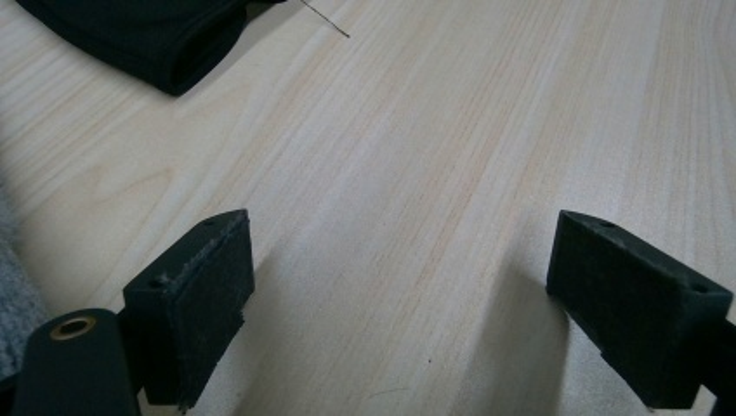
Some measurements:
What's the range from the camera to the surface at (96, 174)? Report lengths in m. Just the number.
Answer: 0.121
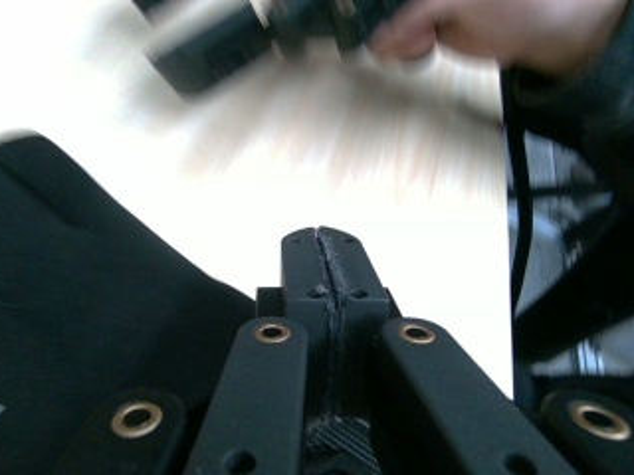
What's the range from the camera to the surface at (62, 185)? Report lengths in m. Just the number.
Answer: 0.146
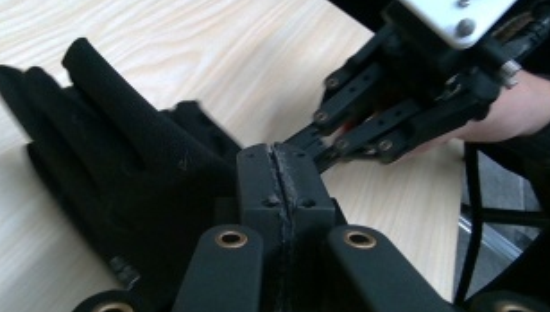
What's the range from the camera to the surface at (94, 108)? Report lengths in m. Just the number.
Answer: 0.175
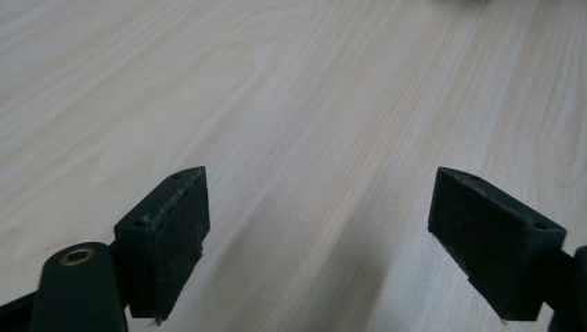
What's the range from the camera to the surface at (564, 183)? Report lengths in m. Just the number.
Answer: 0.144
